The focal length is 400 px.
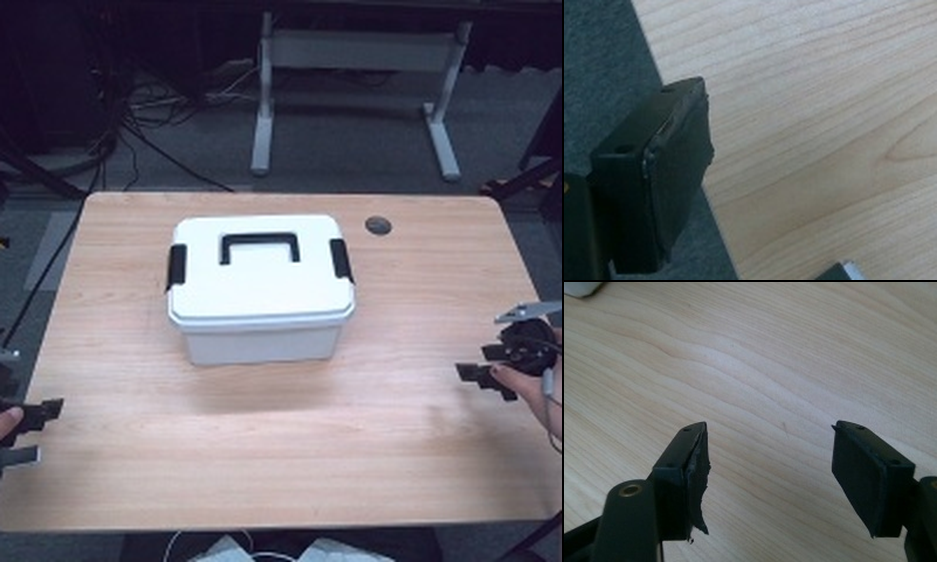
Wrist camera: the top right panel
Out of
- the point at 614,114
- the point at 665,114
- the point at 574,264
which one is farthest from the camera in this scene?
the point at 614,114

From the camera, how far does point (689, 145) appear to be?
97 millimetres

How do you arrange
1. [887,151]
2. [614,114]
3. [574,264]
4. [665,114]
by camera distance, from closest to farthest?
[574,264]
[665,114]
[887,151]
[614,114]

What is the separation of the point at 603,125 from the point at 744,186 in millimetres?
781

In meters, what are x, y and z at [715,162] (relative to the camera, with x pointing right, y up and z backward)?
(-0.013, -0.009, -0.166)

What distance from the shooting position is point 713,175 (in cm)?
16.5

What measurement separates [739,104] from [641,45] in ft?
2.60

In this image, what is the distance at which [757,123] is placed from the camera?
0.546 ft

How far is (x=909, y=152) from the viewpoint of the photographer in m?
0.16

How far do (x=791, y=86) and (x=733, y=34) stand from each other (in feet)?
0.11

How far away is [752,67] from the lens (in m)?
0.17

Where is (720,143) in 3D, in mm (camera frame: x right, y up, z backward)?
(-11, -1, -167)

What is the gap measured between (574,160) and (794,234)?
0.81 meters

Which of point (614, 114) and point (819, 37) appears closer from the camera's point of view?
point (819, 37)

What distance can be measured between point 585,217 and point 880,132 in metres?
0.12

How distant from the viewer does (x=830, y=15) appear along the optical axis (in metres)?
0.17

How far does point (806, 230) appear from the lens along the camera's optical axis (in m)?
0.16

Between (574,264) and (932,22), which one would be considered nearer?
(574,264)

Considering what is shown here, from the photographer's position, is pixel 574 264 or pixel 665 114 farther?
pixel 665 114

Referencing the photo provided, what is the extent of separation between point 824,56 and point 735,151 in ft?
0.18

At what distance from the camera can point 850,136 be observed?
16.2cm

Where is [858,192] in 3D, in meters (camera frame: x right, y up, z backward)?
(0.043, -0.021, -0.158)

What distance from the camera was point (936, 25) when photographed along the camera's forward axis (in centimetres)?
16.5
